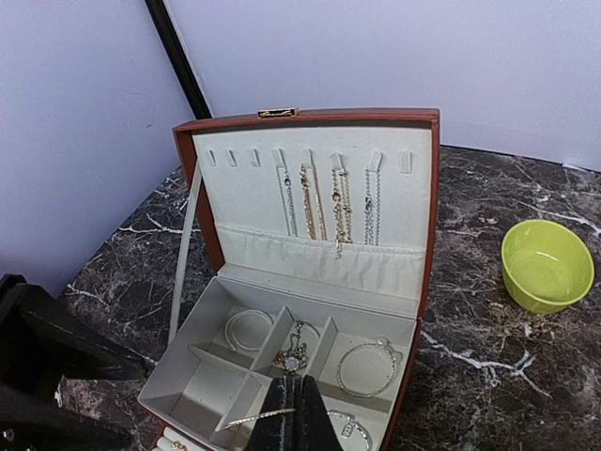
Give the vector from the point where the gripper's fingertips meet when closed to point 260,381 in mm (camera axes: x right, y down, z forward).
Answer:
(-32, 103, 201)

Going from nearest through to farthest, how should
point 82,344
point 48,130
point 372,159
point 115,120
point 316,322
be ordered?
point 82,344 → point 372,159 → point 316,322 → point 48,130 → point 115,120

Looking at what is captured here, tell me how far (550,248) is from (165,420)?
447mm

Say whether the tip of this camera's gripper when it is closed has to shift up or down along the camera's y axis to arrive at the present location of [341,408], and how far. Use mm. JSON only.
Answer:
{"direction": "down", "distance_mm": 114}

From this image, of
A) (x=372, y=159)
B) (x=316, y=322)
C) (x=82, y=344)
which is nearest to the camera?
(x=82, y=344)

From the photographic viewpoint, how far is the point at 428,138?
0.665 feet

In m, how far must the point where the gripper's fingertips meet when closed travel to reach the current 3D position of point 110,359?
0.10

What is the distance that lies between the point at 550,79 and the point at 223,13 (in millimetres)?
626

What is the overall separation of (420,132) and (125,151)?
0.65 metres

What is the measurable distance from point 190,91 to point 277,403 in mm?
822

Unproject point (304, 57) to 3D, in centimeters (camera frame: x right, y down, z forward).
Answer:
(2.5, -32.6, 56.5)

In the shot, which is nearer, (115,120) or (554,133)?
(554,133)

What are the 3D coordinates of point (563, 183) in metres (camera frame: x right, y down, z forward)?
(0.430, -0.068, 0.381)

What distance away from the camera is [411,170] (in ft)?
0.72

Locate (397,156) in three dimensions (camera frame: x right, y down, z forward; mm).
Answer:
(76, -50, 220)

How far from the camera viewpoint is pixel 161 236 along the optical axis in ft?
1.79

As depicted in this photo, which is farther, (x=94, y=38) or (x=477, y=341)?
(x=94, y=38)

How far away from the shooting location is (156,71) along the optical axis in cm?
66.7

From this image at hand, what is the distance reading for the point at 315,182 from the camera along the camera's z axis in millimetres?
260

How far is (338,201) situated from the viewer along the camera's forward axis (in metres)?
0.26

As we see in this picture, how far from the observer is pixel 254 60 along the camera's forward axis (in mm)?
623

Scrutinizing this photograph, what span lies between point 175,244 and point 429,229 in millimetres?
418

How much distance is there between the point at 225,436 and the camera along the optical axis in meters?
0.26

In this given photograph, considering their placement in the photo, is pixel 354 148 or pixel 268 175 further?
pixel 268 175

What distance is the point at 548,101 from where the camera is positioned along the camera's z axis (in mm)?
382

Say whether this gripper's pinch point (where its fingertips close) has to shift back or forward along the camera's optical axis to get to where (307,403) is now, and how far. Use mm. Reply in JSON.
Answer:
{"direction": "back", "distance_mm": 19}

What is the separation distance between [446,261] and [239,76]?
58.2cm
